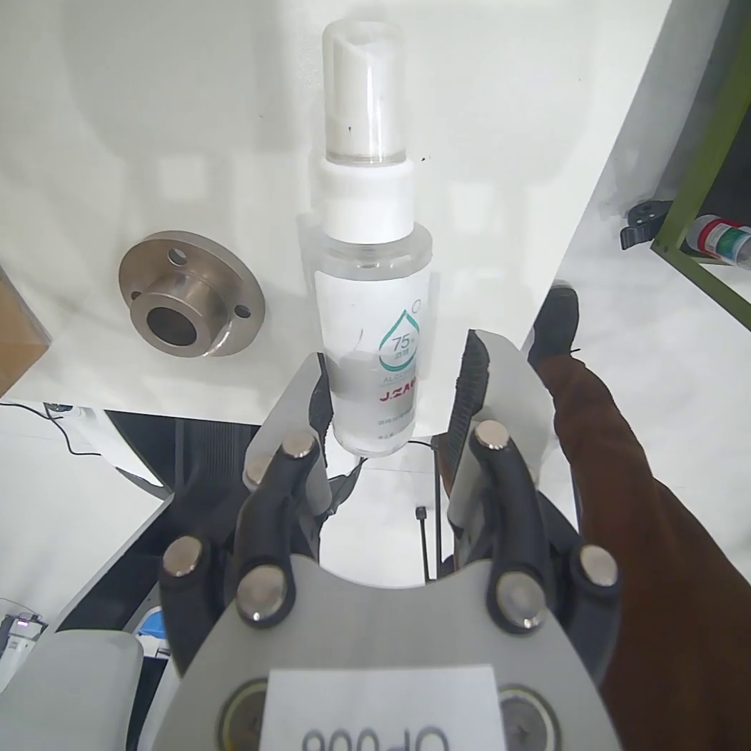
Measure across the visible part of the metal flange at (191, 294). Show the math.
Actual span ≈ 4.6 cm
Opposite edges: (131, 317), (250, 272)
Span in pixels = √((250 - 131)² + (317 - 272)²) = 127 px
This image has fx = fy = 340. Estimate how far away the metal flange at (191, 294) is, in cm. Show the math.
Distance = focal length · actual span / span in pixels = 340 · 4.6 / 127 = 12.3 cm
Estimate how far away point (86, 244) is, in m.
0.130
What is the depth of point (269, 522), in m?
0.068
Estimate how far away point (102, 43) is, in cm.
8.8
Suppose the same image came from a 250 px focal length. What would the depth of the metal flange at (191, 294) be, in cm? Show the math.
Distance = focal length · actual span / span in pixels = 250 · 4.6 / 127 = 9.1 cm
